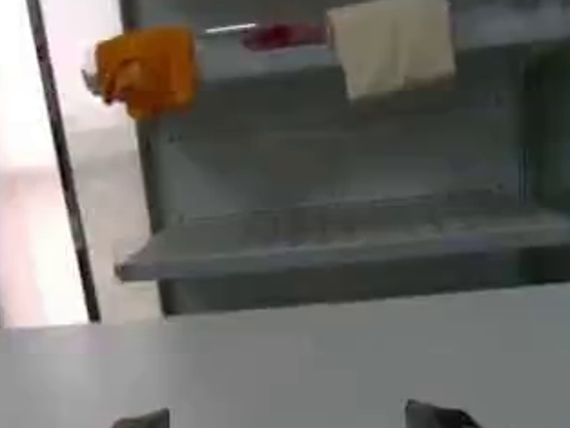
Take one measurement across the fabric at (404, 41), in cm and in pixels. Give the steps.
Actual size ~ 19.5 cm
Opposite edges: (338, 56), (450, 31)
Size in pixels = sqrt((450 - 338)**2 + (56 - 31)**2) = 115 px
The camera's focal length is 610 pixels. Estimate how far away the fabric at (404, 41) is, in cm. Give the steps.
Depth = focal length * actual size / size in pixels = 610 * 19.5 / 115 = 103.4 cm
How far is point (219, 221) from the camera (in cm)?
149.0
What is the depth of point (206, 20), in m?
1.445
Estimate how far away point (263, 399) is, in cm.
43.5
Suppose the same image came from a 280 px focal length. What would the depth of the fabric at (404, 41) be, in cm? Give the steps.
Depth = focal length * actual size / size in pixels = 280 * 19.5 / 115 = 47.5 cm
